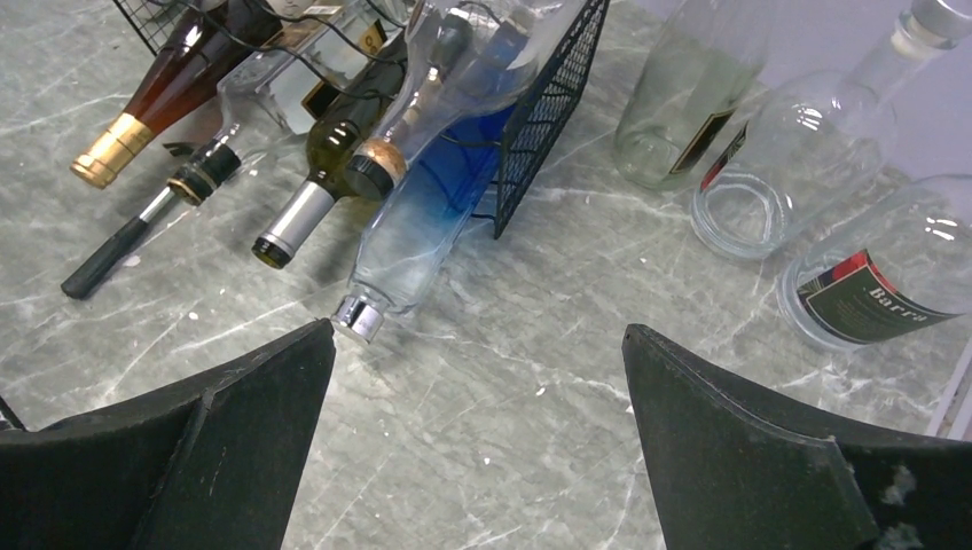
A mislabeled point sits on the black handle although it was supposed to mark the black cap at <369, 180>. Is the mistake an offset to the left or right?
=> Left
If someone said the black cap at <369, 180> is to the right of the black handle in this photo, would they be wrong?
=> No
Applying a synthetic depth-of-field filter focused right near the lens, which would lose less detail, the black cap at <369, 180> or the black handle?
=> The black cap
If I tell someone to run a cable straight from the camera to one object, which needs more cable, the black cap at <369, 180> or the black handle?
=> The black handle
